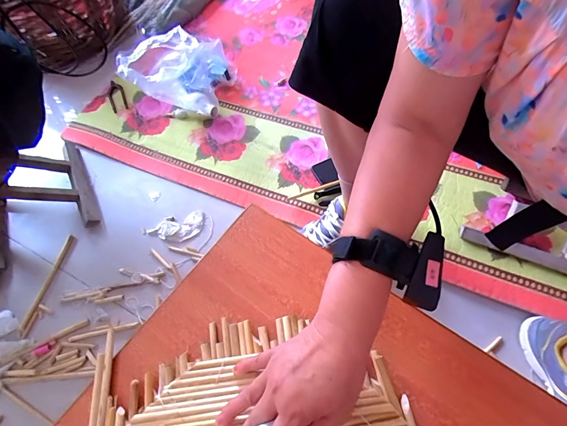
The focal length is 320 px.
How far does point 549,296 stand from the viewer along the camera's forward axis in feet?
1.926

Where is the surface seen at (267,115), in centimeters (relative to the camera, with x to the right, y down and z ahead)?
(-4.3, -26.0, 84.8)

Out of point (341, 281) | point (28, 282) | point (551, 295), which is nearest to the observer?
point (341, 281)

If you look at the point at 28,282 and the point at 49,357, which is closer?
the point at 49,357

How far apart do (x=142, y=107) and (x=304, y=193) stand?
54.9 centimetres

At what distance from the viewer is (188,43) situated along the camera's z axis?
28.76 inches

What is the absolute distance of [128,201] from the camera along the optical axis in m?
0.754

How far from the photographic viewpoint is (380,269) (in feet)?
0.930

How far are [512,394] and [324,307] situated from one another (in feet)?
0.762

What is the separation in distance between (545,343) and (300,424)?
477 millimetres

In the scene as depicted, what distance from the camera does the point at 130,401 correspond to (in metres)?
0.355

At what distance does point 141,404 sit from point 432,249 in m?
0.353

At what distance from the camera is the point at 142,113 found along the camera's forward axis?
900 millimetres

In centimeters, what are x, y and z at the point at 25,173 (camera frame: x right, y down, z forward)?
(-58.0, -8.9, 71.6)

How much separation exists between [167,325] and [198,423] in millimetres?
118

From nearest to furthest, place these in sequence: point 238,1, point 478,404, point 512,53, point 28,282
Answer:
point 512,53 < point 478,404 < point 28,282 < point 238,1

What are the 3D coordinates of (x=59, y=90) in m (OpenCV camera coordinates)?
(-0.730, -0.399, 1.037)

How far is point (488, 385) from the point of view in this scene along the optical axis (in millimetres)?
344

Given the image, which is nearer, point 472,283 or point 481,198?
point 472,283

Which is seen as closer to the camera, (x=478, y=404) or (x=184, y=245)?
(x=478, y=404)

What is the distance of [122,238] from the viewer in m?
0.726

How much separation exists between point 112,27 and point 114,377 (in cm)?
109.5

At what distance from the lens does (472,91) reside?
272 millimetres
